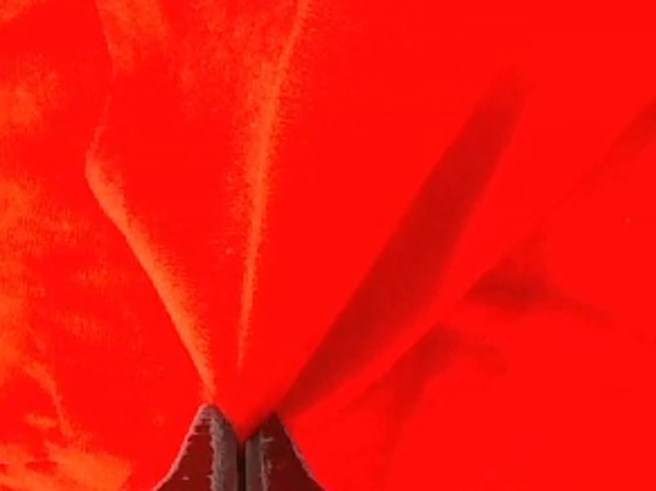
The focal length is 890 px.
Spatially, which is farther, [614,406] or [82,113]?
[82,113]

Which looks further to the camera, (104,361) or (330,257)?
(104,361)

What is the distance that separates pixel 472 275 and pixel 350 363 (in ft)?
0.10

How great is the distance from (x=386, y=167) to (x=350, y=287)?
2.3cm

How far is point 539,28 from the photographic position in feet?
0.55

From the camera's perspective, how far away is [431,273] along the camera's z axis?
0.17 meters

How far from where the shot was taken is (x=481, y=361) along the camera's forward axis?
0.18 m

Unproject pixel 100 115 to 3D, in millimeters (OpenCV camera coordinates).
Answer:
(-57, -32, 220)

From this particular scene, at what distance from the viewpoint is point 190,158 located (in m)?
0.20

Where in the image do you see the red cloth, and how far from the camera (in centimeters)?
(539, 104), 17.0 centimeters

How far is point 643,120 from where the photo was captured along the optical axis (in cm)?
16.8

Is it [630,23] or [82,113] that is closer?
[630,23]

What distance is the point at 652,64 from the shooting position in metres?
0.16

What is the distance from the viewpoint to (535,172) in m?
0.17

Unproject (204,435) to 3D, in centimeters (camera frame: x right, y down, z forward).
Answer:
(-1.8, 2.8, 12.7)

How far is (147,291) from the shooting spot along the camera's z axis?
22.3cm

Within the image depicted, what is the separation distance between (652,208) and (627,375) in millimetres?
32
